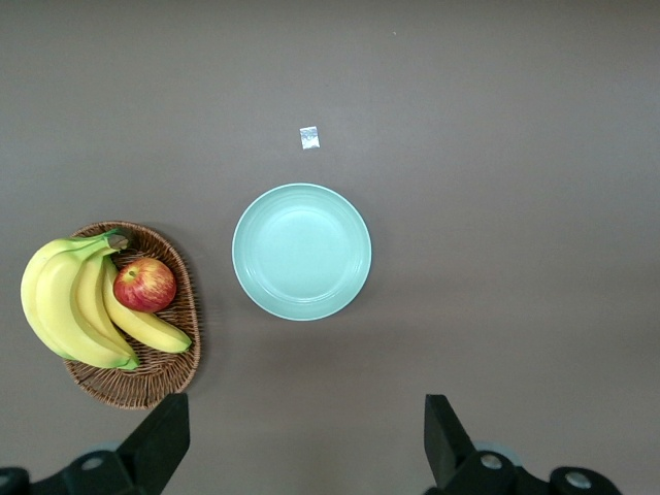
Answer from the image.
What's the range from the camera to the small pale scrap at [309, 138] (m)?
0.574 m.
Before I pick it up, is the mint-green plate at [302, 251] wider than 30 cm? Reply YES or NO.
NO.
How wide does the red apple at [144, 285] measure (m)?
0.078 m.
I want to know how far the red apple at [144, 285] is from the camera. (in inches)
20.8 in.
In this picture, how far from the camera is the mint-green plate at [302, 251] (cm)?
59.0 cm.
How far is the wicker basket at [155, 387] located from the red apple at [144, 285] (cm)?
18.0 cm.
